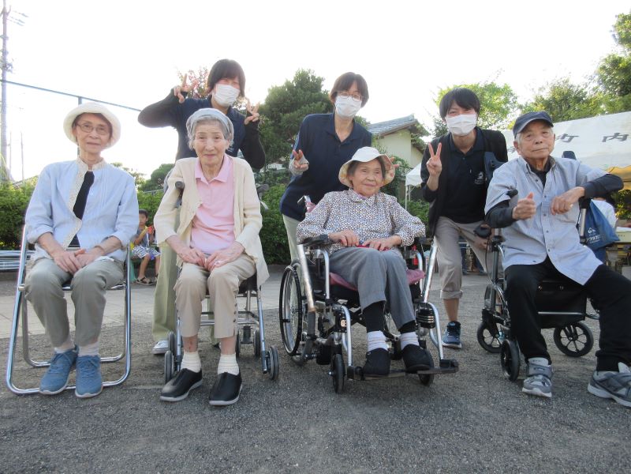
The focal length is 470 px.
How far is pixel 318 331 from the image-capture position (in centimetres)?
294

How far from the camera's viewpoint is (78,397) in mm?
2436

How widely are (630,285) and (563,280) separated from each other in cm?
33

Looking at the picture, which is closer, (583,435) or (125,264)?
(583,435)

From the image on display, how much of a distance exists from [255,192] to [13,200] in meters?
7.31

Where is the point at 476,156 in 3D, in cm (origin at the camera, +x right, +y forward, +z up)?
(124, 363, 62)

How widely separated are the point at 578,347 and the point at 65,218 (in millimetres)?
3743

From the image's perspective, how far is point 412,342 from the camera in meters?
2.45

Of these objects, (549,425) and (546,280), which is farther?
(546,280)

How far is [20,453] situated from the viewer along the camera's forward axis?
182cm

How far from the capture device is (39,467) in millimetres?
1712

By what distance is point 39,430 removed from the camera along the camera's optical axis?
2.03 m

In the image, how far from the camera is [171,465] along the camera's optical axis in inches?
68.1

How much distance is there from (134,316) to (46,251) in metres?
2.72

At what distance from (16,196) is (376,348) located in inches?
332

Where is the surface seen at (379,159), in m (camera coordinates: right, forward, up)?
(0.43, 3.14, 0.52)

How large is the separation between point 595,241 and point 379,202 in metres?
1.36

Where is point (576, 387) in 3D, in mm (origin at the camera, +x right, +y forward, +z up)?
(1516, 2719, -871)

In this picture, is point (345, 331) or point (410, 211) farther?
point (410, 211)

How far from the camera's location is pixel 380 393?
101 inches

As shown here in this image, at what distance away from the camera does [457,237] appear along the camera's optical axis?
3.77m

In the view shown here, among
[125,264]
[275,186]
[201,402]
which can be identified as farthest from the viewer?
[275,186]

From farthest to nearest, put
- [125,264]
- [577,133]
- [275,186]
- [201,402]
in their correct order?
[275,186]
[577,133]
[125,264]
[201,402]
